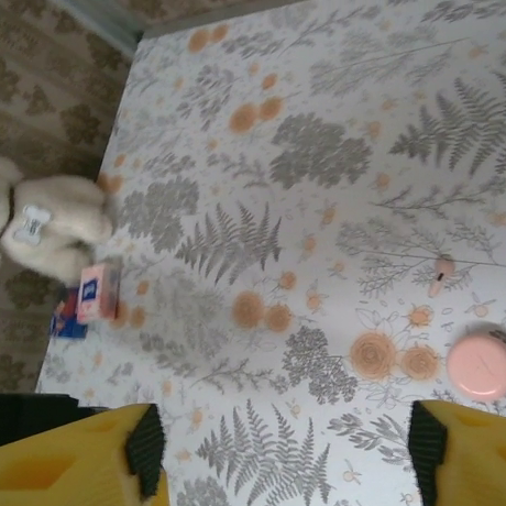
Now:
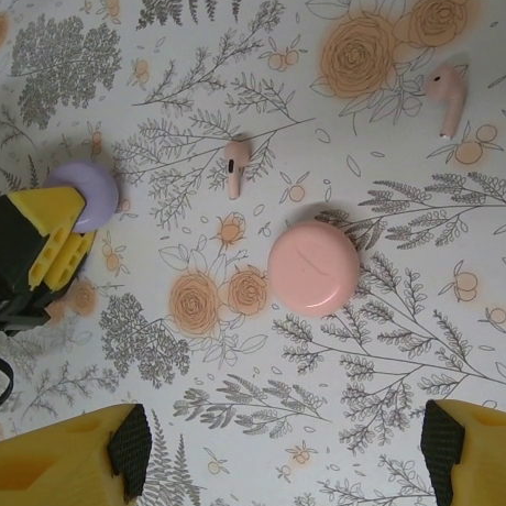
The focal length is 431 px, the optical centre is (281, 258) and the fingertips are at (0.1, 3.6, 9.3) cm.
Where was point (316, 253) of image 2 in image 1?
[491, 359]
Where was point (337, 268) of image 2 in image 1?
[502, 375]
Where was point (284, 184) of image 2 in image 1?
[473, 301]
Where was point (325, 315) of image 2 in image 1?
[477, 400]
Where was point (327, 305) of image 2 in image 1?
[485, 396]
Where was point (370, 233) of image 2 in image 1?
out of view
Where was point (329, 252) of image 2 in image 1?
[500, 362]
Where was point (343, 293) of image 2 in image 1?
[500, 392]
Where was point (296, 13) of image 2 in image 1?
out of view
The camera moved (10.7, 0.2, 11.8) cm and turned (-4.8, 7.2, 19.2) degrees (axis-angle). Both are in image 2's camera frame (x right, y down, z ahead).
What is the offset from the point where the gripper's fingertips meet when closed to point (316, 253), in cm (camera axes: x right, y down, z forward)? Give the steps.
Match in image 1: (491, 359)
Lens distortion: small
Corrected for the turn = (491, 359) rotated by (4.8, -7.2, -19.2) degrees = (441, 257)
Parallax in x = 441 - 316 = 125 px
Pixels from centre = 441 - 281 = 160 px
Depth = (focal length * move right - pixels from centre * move ahead) / parallax = (431 * 10.7 - 160 * 11.8) / 125 = (4611.7 - 1888) / 125 = 2723.7 / 125 = 21.8 cm
Right of the camera = (x - centre x) * depth / focal length = (316 - 281) * 21.8 / 431 = 1.8 cm
Down from the camera = (y - centre y) * depth / focal length = (253 - 258) * 21.8 / 431 = -0.3 cm
Offset = (right, down, depth) - fingertips = (1.8, -0.3, 21.8) - (0.1, 3.6, 9.3) = (1.7, -3.9, 12.5) cm
Between the fingers? no
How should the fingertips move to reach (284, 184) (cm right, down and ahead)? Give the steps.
Match in image 1: (473, 301)
Lens distortion: small
Corrected for the turn = (473, 301) rotated by (4.8, -7.2, -19.2) degrees = (410, 210)
Parallax in x = 410 - 284 = 126 px
Pixels from centre = 410 - 281 = 129 px
Depth = (focal length * move right - pixels from centre * move ahead) / parallax = (431 * 10.7 - 129 * 11.8) / 126 = (4611.7 - 1522.2) / 126 = 3089.5 / 126 = 24.5 cm
Right of the camera = (x - centre x) * depth / focal length = (284 - 281) * 24.5 / 431 = 0.2 cm
Down from the camera = (y - centre y) * depth / focal length = (184 - 258) * 24.5 / 431 = -4.2 cm
Offset = (right, down, depth) - fingertips = (0.2, -4.2, 24.5) - (0.1, 3.6, 9.3) = (0.1, -7.8, 15.2) cm
Between the fingers? no
